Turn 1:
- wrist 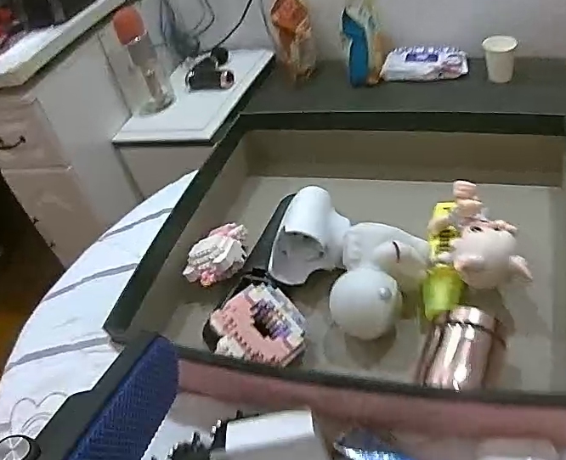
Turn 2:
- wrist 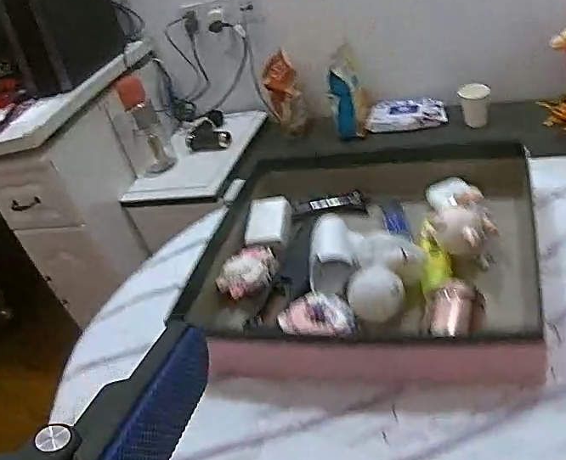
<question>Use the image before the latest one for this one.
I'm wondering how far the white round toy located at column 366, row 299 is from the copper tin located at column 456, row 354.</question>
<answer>Looks like 63 millimeters.</answer>
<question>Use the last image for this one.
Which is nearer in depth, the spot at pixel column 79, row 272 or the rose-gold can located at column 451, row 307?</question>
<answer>That's the rose-gold can located at column 451, row 307.</answer>
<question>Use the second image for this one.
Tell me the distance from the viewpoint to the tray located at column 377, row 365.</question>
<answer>Roughly 348 millimeters from the viewpoint.</answer>
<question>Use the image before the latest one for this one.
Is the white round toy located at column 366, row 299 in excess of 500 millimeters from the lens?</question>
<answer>No.</answer>
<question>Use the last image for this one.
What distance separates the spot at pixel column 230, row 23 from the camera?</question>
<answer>Close to 1335 millimeters.</answer>
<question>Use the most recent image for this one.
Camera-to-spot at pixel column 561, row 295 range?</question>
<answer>Depth: 369 millimeters.</answer>
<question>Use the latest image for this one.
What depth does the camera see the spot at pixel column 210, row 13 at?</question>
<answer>I'd estimate 1337 millimeters.</answer>
